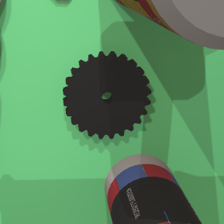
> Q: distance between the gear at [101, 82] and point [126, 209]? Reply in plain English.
I'd say 73 mm.
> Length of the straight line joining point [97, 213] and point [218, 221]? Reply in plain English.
That's roughly 82 mm.
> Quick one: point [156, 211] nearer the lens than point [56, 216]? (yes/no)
yes
